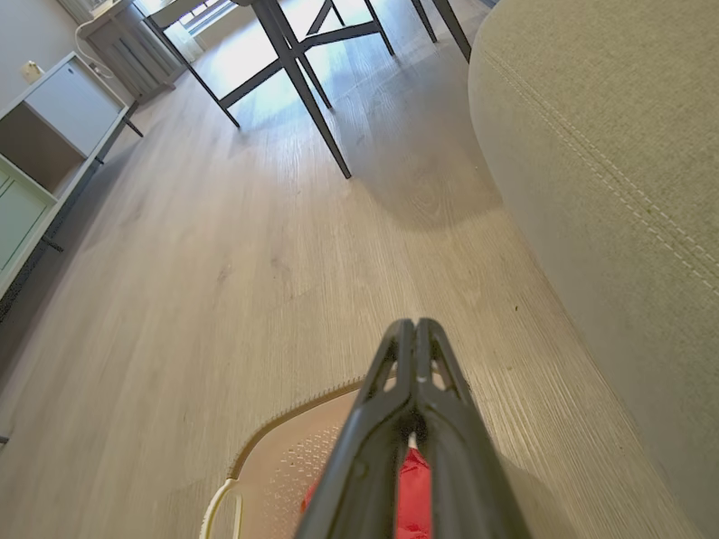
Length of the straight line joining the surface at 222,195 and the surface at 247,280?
approx. 0.55 meters
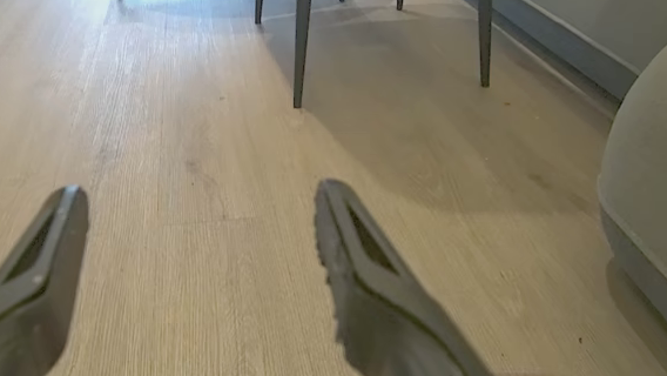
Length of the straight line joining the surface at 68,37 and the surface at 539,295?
approx. 1.30 meters
